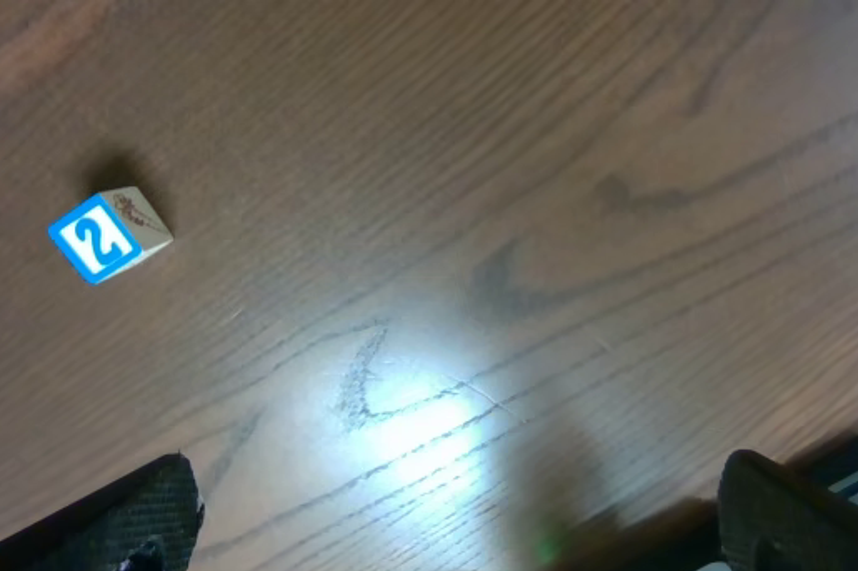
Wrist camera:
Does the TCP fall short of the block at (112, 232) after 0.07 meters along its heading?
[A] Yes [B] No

A

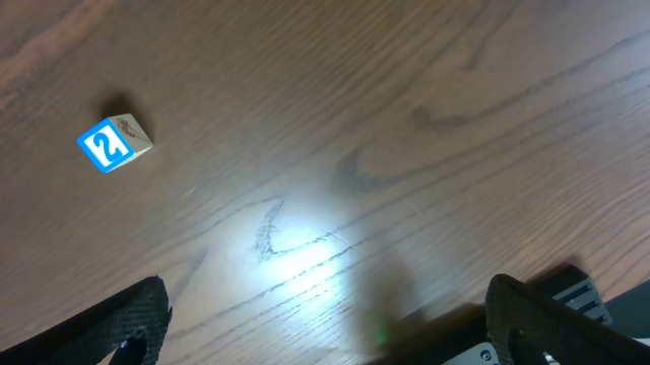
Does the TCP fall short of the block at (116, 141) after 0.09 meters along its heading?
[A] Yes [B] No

A

